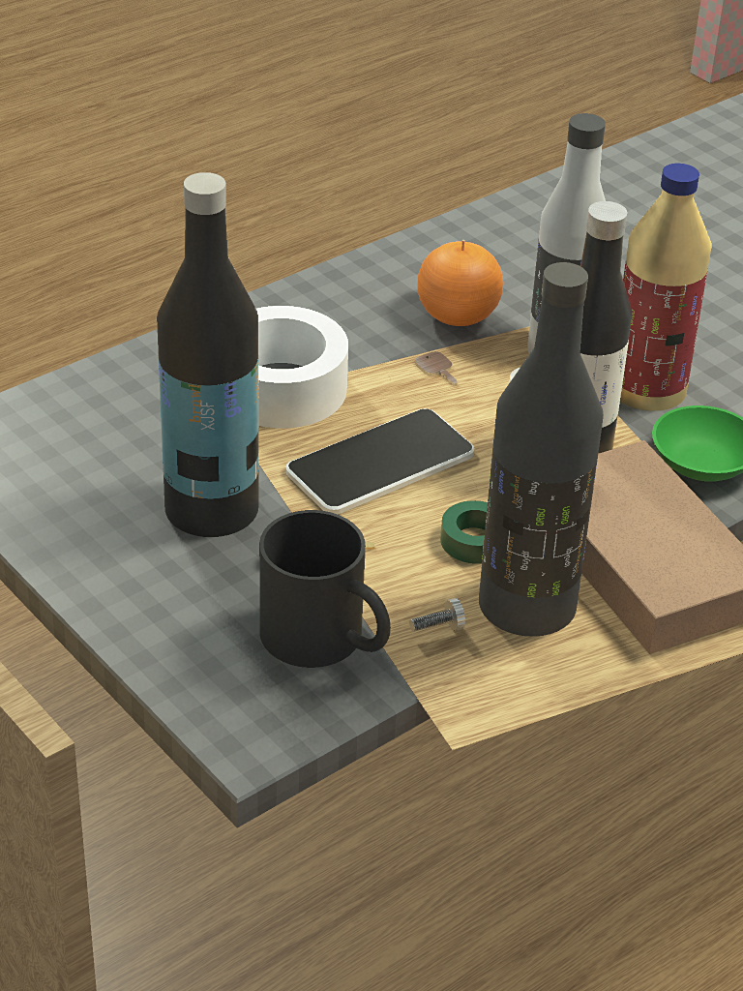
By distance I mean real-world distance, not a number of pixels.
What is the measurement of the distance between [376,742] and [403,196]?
2.03 m

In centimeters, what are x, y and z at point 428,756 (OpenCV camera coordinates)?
(6.8, 31.2, 235.3)

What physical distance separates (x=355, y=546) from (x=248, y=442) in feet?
0.44

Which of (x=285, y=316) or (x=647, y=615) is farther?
(x=285, y=316)

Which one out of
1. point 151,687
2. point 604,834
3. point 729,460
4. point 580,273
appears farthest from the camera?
point 604,834

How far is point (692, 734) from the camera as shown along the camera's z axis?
2.40 m

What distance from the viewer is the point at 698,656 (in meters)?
1.48

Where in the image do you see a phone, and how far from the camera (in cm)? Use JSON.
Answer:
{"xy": [379, 461], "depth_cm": 163.5}

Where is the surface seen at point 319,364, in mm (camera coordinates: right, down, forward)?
(-44, -111, 1669)

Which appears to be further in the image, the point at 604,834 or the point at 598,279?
the point at 604,834

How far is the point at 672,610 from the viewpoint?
1.46 meters

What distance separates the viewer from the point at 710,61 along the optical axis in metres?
3.66

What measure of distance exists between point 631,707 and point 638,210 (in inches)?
28.09

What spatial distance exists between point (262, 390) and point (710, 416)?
38.2cm

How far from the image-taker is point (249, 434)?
1522mm

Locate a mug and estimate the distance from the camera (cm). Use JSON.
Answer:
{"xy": [315, 605], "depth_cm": 141.8}

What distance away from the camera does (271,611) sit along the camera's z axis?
4.721ft

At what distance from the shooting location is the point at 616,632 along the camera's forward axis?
1.50 m

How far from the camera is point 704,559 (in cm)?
150.8
